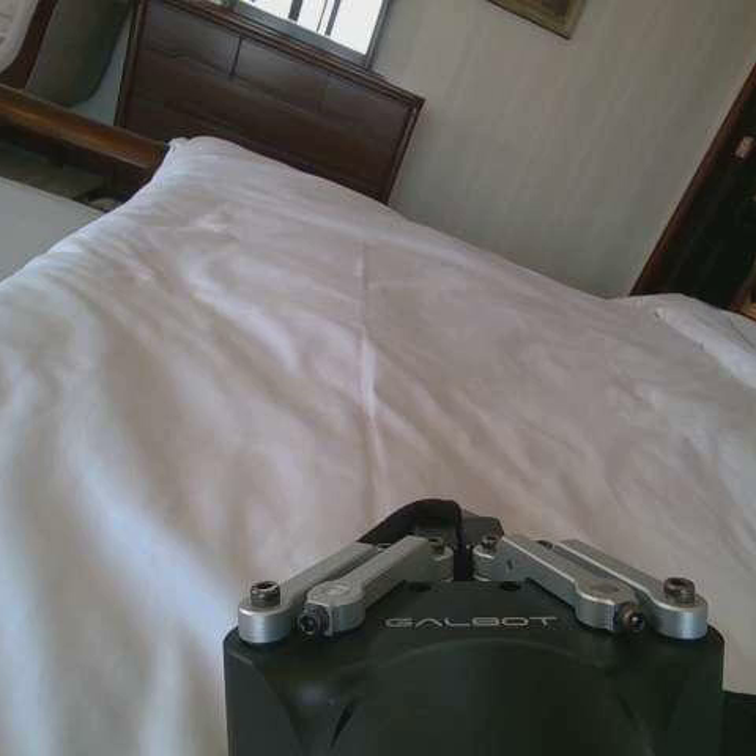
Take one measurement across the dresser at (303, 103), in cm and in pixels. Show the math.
Actual size ≈ 113.3 cm
Opposite edges: (128, 55), (410, 133)
Apparent size = √((410 − 128)² + (133 − 55)²) = 293 px
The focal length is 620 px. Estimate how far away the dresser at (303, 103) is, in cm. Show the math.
Depth = focal length × actual size ÷ apparent size = 620 × 113.3 ÷ 293 = 239.7 cm
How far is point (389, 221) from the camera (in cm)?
114.1
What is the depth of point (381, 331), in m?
0.605
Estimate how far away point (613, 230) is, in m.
3.451
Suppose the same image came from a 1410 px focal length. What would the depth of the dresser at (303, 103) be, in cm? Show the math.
Depth = focal length × actual size ÷ apparent size = 1410 × 113.3 ÷ 293 = 545.2 cm
